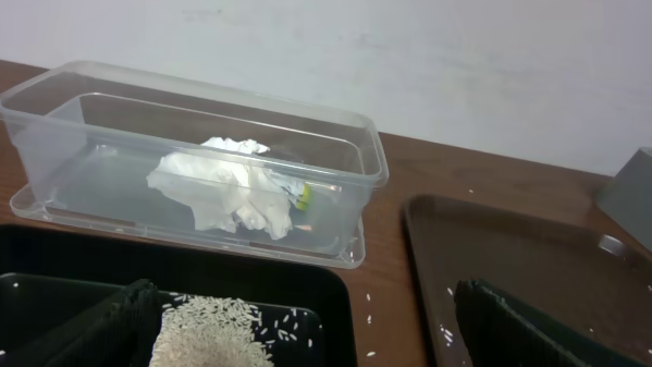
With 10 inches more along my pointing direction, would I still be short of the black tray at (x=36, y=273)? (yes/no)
No

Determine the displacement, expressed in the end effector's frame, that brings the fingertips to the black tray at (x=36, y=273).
The gripper should go 8.1 inches left, 4.5 inches down and 5.2 inches forward.

